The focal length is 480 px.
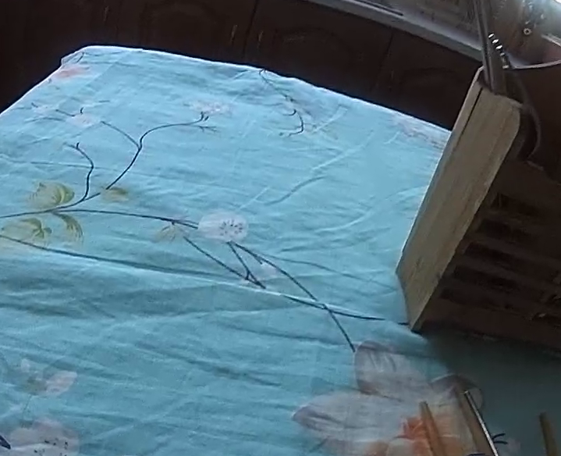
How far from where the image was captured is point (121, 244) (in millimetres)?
260

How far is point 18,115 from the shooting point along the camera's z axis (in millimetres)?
359

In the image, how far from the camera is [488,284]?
0.24 m

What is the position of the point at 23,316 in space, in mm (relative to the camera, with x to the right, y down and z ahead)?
(-121, 36, 202)

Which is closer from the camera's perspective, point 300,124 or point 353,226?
point 353,226

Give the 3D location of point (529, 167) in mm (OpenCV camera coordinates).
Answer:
(114, -33, 203)

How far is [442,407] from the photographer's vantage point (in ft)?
0.72

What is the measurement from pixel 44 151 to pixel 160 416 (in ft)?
0.77

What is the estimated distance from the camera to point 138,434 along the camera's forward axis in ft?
0.56

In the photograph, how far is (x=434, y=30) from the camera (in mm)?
1175

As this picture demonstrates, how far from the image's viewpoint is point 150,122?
39.1cm

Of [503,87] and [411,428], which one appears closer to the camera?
[411,428]

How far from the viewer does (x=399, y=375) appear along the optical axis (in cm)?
23.1

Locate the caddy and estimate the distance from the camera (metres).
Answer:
[534,244], 0.227 metres

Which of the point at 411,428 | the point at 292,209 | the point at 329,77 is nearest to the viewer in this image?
the point at 411,428

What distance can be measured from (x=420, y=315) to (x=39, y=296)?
0.20 metres

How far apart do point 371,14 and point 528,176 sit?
3.552ft

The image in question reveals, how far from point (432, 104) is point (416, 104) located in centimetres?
4.5
